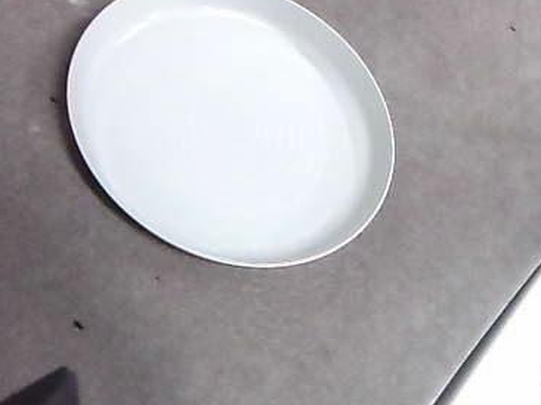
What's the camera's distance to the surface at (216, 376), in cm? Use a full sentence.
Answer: The surface at (216, 376) lies at roughly 32.6 cm from the camera.
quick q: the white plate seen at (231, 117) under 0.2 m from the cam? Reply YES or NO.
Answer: NO
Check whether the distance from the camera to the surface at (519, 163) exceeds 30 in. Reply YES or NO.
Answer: NO
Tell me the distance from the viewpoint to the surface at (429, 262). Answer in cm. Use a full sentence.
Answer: From where the picture was taken, the surface at (429, 262) is about 39.5 cm away.
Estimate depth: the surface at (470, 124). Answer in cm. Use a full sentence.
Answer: Along the camera's viewing axis, the surface at (470, 124) is 45.7 cm out.
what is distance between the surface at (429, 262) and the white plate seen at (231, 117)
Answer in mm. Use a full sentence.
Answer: The segment joining the surface at (429, 262) and the white plate seen at (231, 117) has a length of 145 mm.
